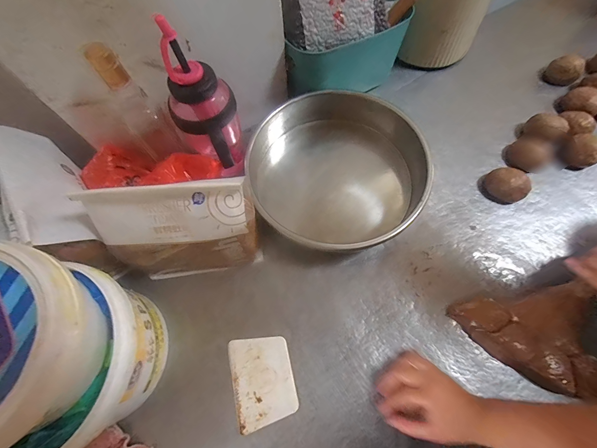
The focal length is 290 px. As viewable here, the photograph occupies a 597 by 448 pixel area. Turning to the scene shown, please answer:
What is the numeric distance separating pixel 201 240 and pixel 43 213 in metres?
0.201

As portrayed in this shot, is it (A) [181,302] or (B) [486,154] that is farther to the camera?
(B) [486,154]

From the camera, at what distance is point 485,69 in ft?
2.190

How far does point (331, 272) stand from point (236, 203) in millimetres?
216

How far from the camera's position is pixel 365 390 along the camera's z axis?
44.0cm

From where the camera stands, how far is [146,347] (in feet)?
1.326

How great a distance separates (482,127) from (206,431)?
0.772m

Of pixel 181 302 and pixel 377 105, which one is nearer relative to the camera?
pixel 181 302

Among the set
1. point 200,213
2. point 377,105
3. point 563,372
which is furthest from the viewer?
point 377,105

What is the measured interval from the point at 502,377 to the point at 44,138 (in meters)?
0.806

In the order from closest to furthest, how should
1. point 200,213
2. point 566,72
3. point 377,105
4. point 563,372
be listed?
point 200,213 < point 563,372 < point 377,105 < point 566,72

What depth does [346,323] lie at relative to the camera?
1.573ft

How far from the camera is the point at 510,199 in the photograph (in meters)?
0.531

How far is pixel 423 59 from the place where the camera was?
66.6 centimetres

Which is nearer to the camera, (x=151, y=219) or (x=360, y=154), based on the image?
(x=151, y=219)

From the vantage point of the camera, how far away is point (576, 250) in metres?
0.511

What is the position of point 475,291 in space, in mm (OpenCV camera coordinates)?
(301, 115, 488)

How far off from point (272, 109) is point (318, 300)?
1.301 ft

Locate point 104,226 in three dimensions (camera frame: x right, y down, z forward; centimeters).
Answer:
(-26.7, 0.4, 39.1)

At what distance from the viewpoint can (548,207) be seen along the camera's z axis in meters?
0.542

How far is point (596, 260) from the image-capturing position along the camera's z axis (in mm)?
427

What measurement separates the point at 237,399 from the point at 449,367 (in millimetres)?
334

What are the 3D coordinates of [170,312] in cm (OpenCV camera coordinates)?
(-22.0, 15.2, 48.9)
